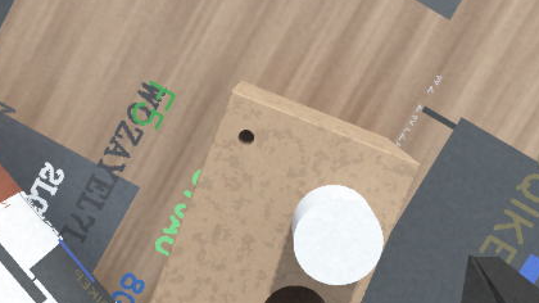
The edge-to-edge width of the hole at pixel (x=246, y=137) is 5 mm.
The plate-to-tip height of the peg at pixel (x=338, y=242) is 15 mm.
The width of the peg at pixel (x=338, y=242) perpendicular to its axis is 25 mm.
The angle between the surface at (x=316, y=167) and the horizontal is 0°.
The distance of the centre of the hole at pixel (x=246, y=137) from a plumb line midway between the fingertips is 27 mm.
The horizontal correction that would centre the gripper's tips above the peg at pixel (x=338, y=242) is 28 mm.
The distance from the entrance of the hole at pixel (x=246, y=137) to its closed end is 8 mm.
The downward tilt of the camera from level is 80°.
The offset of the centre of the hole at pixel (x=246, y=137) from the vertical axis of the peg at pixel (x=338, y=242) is 37 mm.
